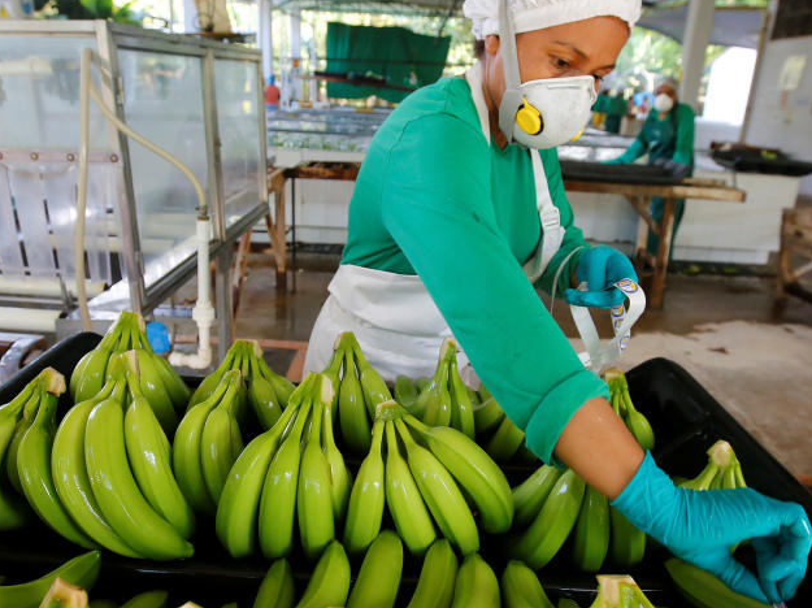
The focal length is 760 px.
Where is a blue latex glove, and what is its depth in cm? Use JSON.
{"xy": [721, 530], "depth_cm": 69.1}
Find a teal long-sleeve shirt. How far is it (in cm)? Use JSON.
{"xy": [474, 251], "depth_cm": 80.5}
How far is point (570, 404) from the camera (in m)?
0.728
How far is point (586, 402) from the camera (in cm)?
73.5
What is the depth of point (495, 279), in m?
0.786
